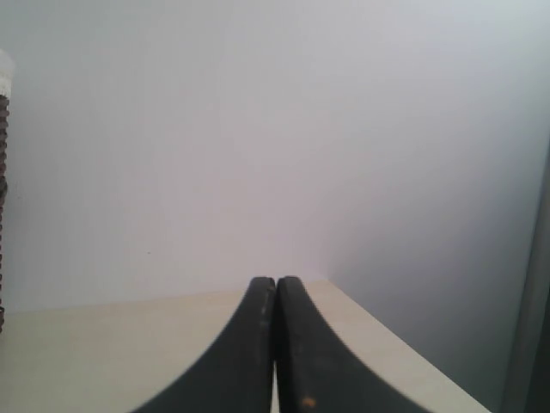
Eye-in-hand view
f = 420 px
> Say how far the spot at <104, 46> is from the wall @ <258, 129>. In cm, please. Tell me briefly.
roughly 25.1 centimetres
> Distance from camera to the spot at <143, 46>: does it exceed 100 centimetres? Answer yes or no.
no
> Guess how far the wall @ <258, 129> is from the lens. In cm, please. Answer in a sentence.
I'd estimate 68.4 centimetres.
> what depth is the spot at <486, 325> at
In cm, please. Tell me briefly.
Maybe 92.3 centimetres.
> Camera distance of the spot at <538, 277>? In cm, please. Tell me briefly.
90.2 centimetres from the camera.
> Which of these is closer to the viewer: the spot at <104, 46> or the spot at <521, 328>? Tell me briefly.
Looks like the spot at <104, 46>.
